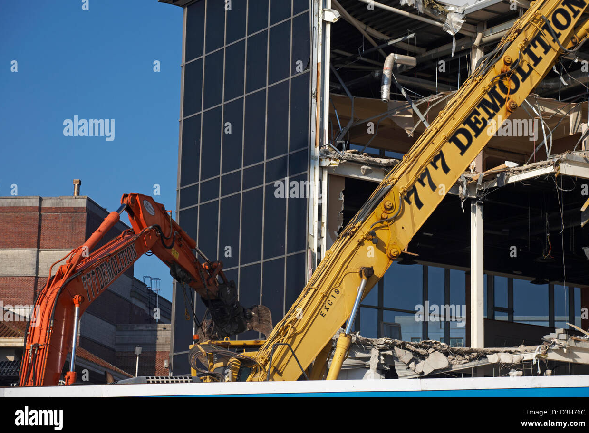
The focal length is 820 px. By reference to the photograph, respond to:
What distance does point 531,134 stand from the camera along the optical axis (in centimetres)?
2676

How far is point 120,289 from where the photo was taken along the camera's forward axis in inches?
2388

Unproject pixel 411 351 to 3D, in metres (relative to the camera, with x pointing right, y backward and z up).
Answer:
(2.95, -20.62, -3.40)

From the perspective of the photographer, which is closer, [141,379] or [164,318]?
[141,379]

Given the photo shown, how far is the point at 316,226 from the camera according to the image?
22389 millimetres

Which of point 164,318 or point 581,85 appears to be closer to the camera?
point 581,85

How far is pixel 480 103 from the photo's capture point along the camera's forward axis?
16.8 meters

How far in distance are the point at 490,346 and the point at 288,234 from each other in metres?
10.6

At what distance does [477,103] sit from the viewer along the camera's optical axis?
16699mm

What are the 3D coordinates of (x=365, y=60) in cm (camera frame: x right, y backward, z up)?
(244, -2822, 538)

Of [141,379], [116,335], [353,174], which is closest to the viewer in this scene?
[141,379]

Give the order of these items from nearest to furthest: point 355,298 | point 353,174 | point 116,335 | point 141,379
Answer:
point 141,379
point 355,298
point 353,174
point 116,335

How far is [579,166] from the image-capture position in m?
22.4

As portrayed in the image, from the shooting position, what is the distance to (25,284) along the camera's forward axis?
2255 inches

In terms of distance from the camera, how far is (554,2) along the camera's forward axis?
18.2 meters

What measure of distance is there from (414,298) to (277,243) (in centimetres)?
954

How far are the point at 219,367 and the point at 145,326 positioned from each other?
44293mm

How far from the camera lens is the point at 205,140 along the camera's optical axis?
86.1 feet

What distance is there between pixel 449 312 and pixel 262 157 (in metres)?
11.2

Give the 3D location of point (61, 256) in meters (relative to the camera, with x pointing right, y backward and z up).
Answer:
(-16.21, -57.34, -2.81)

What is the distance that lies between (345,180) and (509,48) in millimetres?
9056

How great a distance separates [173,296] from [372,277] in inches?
471
